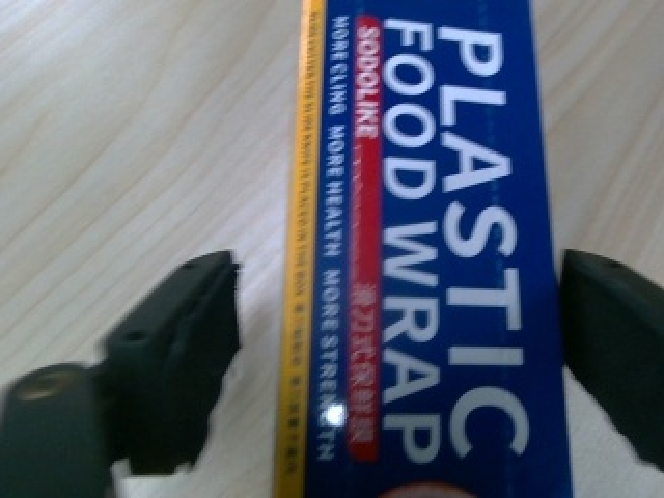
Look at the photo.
Operator: For this image, determine the depth of the box at (x=432, y=258).
Robot: 8.0 cm
Operator: How far from the camera would you say point (x=507, y=113) is?
Robot: 8.9 cm
